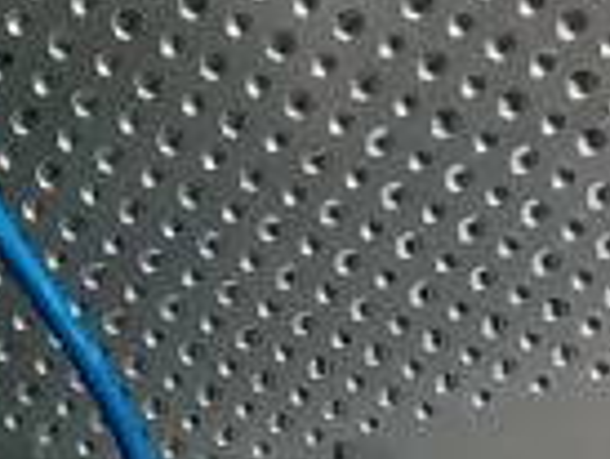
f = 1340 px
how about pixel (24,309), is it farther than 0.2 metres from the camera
yes

